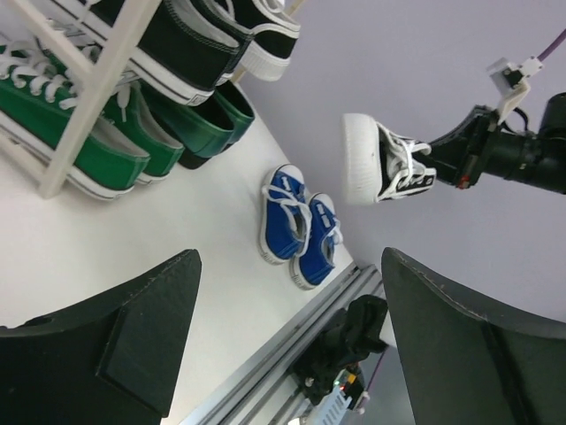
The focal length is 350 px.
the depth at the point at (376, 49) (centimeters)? 72 cm
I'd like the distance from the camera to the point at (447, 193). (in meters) 0.73 m
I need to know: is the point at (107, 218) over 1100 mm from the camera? No
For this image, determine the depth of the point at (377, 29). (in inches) 28 in
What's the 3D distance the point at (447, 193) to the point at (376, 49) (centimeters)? 34 cm
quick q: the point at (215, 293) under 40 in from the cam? Yes
